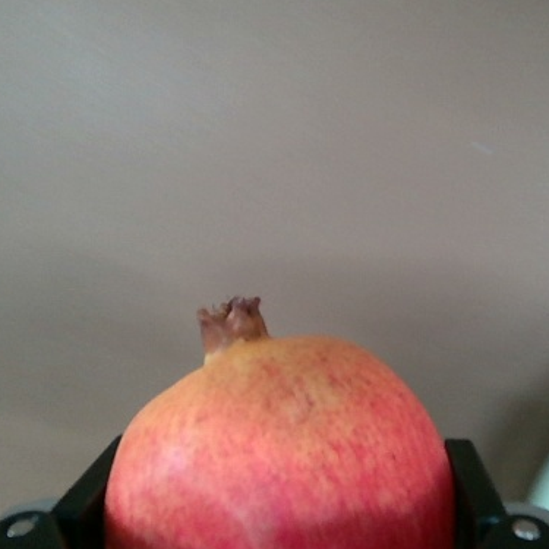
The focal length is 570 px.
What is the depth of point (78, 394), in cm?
27.5
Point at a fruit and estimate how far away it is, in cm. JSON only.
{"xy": [284, 473], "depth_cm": 10.9}
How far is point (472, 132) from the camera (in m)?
0.274
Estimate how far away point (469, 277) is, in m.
0.280
